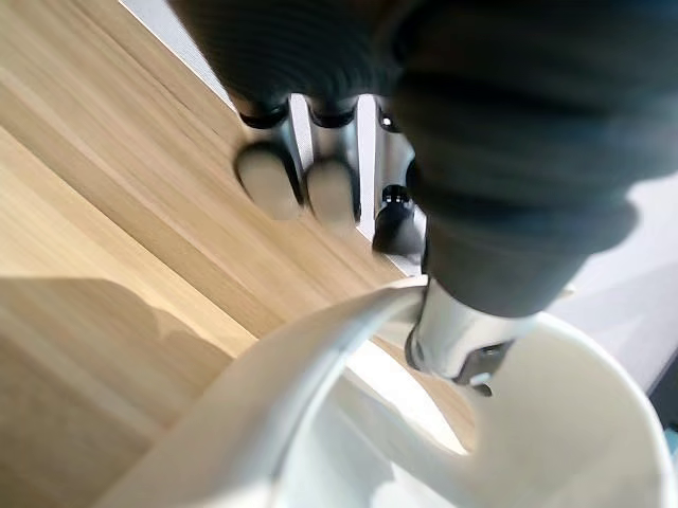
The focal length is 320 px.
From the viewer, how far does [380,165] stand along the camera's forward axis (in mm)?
114

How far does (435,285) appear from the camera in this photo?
0.244 feet

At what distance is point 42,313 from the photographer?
0.458 feet

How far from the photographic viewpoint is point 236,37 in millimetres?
60

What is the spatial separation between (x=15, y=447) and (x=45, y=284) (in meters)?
0.07

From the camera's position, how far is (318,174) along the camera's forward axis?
100 millimetres

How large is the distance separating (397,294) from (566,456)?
0.394 ft

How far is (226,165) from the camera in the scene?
16.4cm

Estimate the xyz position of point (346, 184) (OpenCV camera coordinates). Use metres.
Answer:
(-0.001, -0.025, 0.102)

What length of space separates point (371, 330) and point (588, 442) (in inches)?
4.50

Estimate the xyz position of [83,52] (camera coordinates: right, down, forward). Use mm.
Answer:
(-122, -96, 146)

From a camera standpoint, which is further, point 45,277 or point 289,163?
point 45,277

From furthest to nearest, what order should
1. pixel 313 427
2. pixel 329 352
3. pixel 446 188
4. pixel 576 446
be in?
pixel 313 427 > pixel 576 446 > pixel 329 352 > pixel 446 188

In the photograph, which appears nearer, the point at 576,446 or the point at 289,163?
the point at 289,163

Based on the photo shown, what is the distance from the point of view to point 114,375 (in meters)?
0.15

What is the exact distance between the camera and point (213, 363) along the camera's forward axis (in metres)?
0.16

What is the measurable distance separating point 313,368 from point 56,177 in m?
0.15

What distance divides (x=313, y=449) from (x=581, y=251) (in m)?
0.16

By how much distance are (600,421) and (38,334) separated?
0.24 metres

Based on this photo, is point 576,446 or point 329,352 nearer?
point 329,352

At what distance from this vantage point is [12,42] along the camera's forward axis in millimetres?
136

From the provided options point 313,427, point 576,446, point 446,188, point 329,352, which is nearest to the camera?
point 446,188

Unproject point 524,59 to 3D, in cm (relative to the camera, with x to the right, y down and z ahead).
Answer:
(2.3, -2.7, 4.3)
